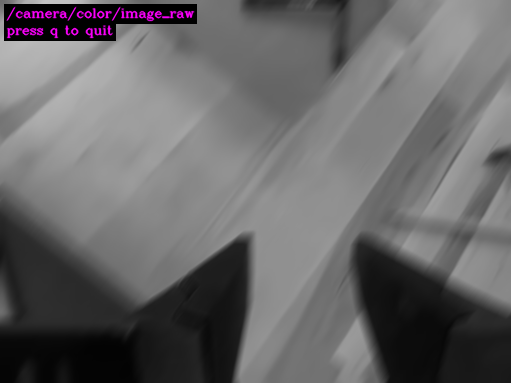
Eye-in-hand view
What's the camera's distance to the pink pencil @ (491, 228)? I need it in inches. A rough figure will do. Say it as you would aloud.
eleven inches
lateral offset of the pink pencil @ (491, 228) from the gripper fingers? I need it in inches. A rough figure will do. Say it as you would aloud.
right: six inches
